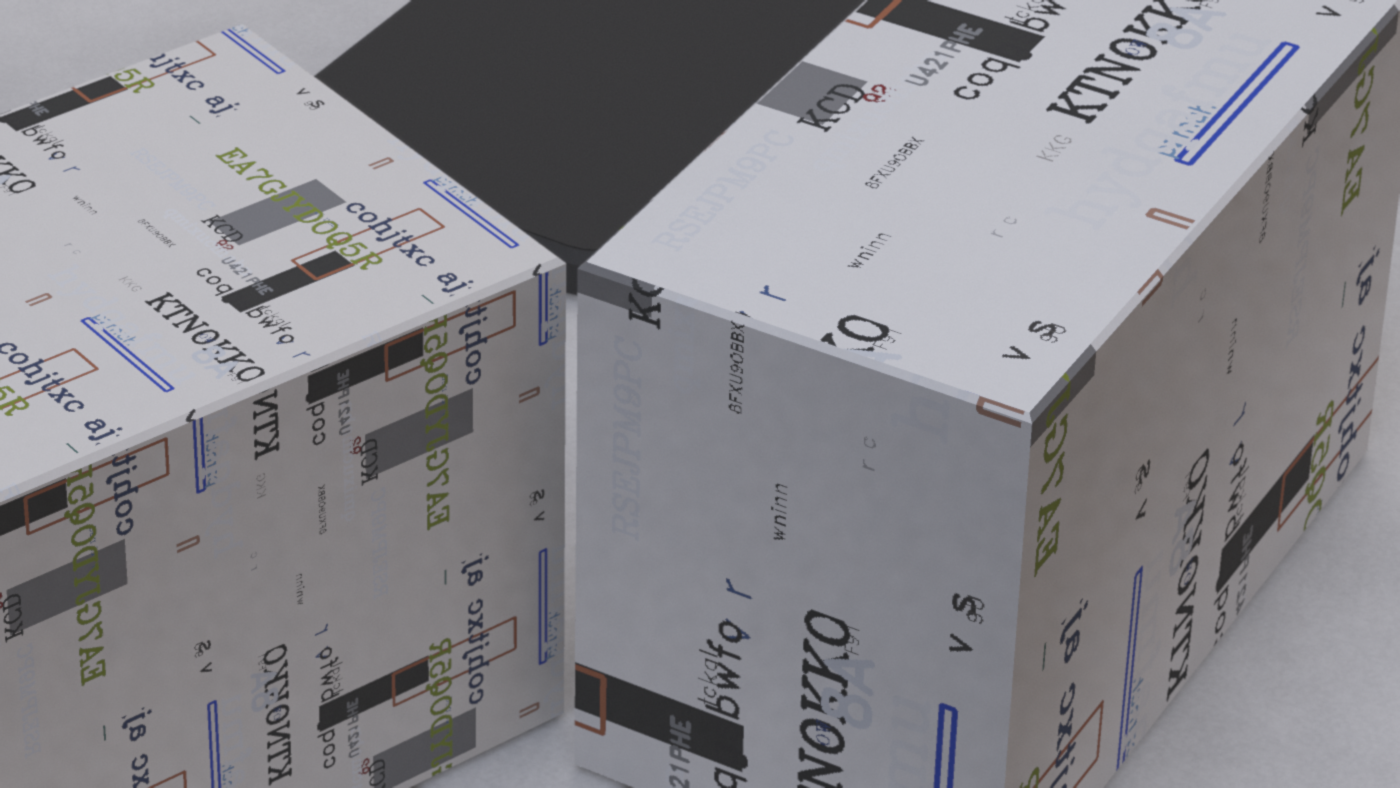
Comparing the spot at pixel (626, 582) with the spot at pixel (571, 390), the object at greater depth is the spot at pixel (571, 390).
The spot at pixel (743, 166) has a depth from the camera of 23.1 inches.
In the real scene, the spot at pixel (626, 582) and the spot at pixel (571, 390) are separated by 3.7 inches, point to point.
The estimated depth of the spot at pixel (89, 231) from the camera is 22.9 inches.
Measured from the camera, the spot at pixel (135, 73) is 24.1 inches away.
